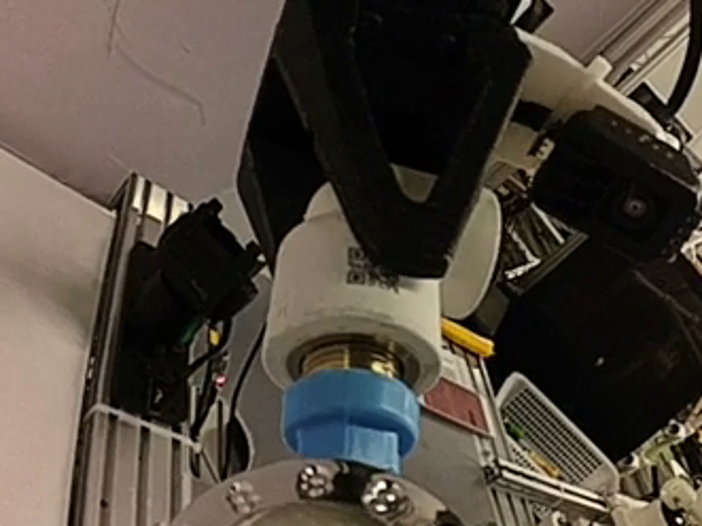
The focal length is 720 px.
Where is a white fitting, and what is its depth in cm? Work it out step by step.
Location: (331, 291)
Opposite edges: (273, 284), (440, 292)
Size in pixels = √((440 − 273)² + (292 − 284)²) = 167 px
True size ≈ 3.5 cm
Depth = focal length × true size / size in pixels = 720 × 3.5 / 167 = 15.1 cm
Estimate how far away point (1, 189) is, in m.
0.603
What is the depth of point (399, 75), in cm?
17.9
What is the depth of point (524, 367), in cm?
167.8
